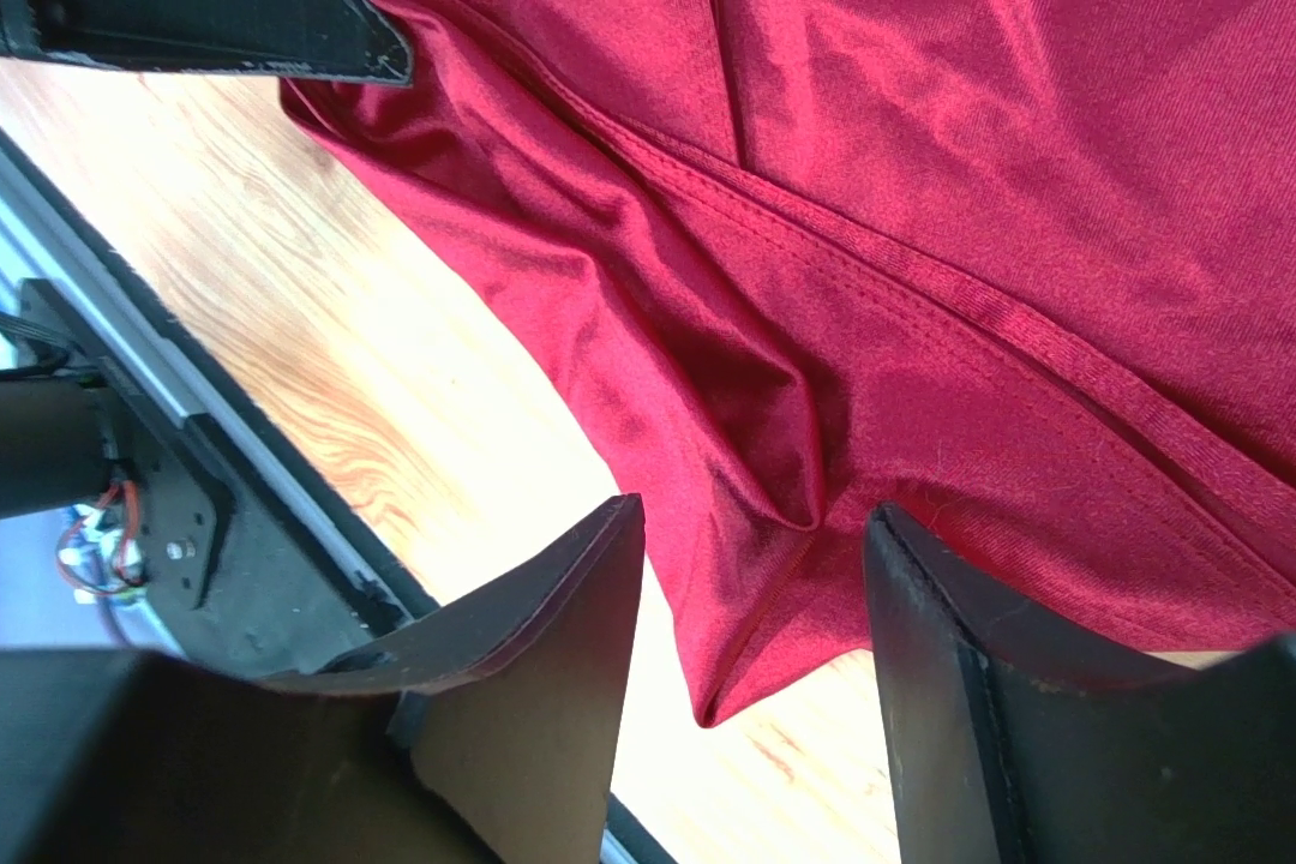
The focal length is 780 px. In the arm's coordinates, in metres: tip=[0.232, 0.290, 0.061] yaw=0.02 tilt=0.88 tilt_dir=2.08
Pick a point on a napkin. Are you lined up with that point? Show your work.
Napkin: at (1077, 235)
Where the gripper would land if lowered vertically: (826, 485)
Error right in the picture ≈ 0.051 m
Error up in the picture ≈ 0.054 m
Picture right, in the arm's axes = (cos(yaw), sin(yaw)) = (cos(0.02), sin(0.02)) = (1.000, 0.020)
Picture up, in the arm's axes = (-sin(yaw), cos(yaw)) = (-0.020, 1.000)
Move = error right × picture right + error up × picture up = 0.051 × (1.000, 0.020) + 0.054 × (-0.020, 1.000) = (0.050, 0.055) m
Goal = tip + move = (0.232, 0.290) + (0.050, 0.055) = (0.282, 0.345) m
Length of the move = √(0.050² + 0.055²) = 0.074 m
Lined up (within 0.02 m)? 0.074 ≥ 0.02, so no
